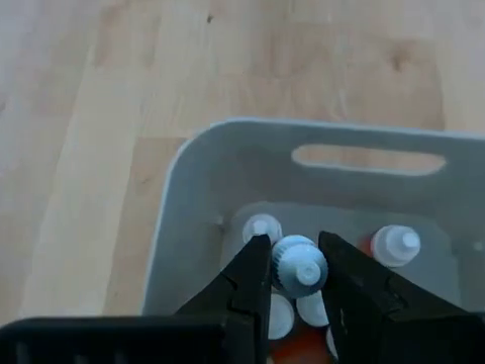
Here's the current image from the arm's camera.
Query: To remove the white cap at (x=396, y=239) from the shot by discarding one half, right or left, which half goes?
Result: right
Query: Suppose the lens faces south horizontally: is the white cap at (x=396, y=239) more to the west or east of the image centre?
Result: west
